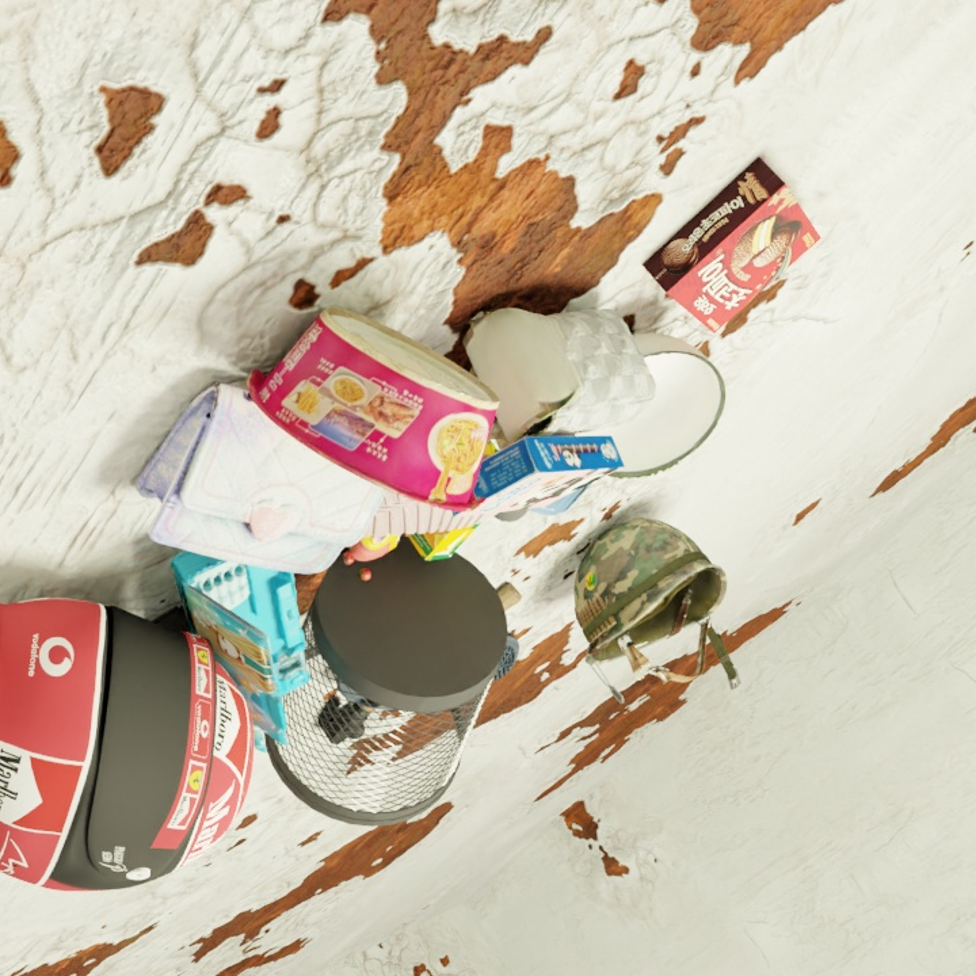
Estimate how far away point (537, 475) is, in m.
1.004
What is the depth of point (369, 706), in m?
1.465
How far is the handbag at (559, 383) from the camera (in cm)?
105.6
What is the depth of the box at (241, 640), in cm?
105.0
